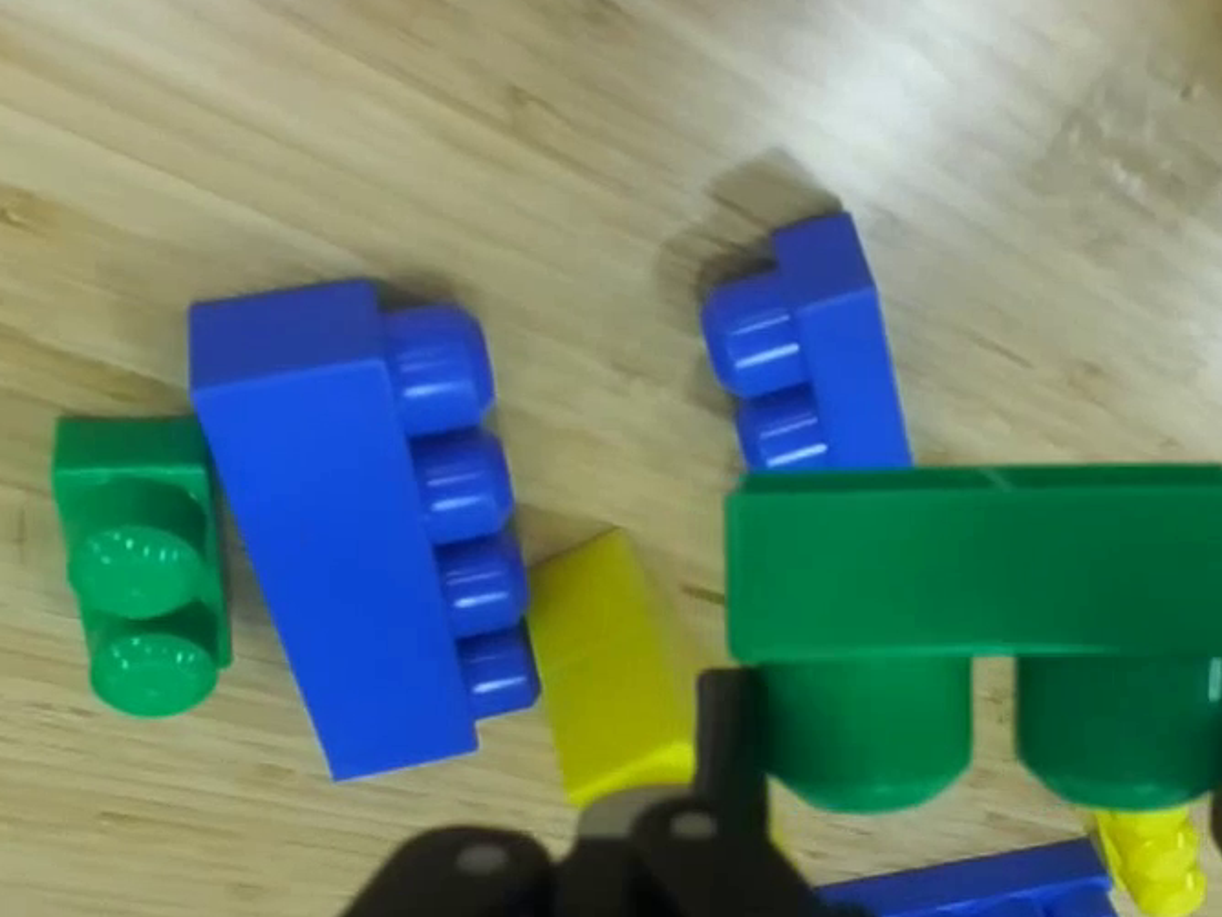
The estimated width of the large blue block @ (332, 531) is 5.7 cm.
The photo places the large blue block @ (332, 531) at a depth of 28.8 cm.
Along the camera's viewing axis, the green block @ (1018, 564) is 13.5 cm out.
